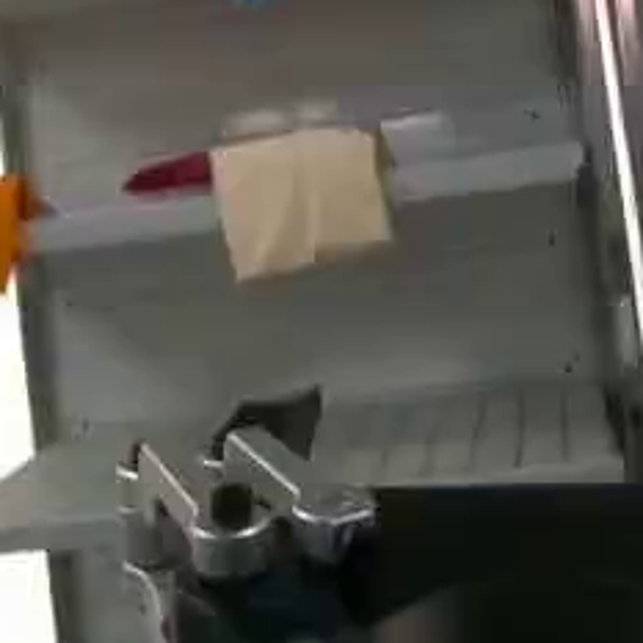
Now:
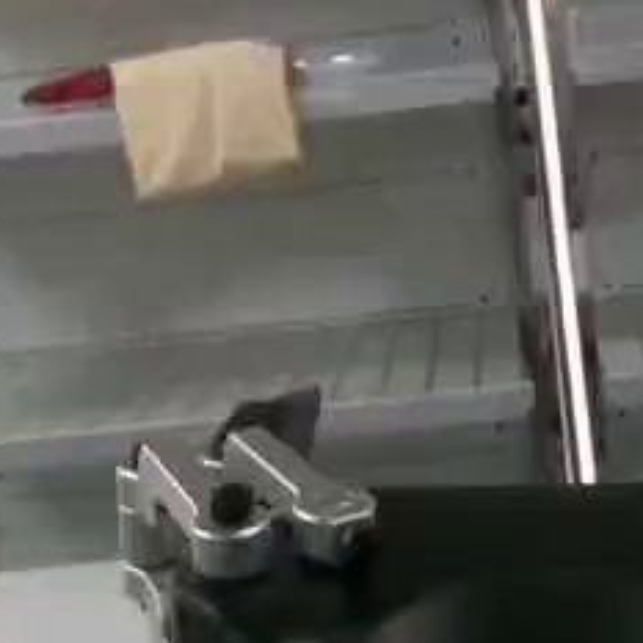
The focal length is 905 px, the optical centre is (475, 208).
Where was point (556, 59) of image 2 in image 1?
[636, 141]
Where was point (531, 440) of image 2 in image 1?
hidden
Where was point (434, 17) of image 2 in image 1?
[514, 94]
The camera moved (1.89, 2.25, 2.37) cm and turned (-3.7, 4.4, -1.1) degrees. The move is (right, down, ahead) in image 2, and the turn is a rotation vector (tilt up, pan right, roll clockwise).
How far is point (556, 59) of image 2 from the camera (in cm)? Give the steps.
Same point in image 1: (636, 141)
Lens distortion: small
Corrected for the turn = (636, 141) rotated by (3.7, -4.4, 1.1) degrees = (568, 85)
Disparity in y = 85 − 59 = 26 px
Pixels from centre = 85 − 208 = -123 px
Depth = (focal length × move down − pixels from centre × move ahead) ÷ disparity = (905 × 2.25 − (-123) × 2.37) ÷ 26 = (2036.25 − (-291.51)) ÷ 26 = 2327.76 ÷ 26 = 89.5 cm
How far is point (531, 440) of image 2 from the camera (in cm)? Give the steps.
Same point in image 1: hidden, so can't triangulate
Depth by eye ≈ 139.8 cm
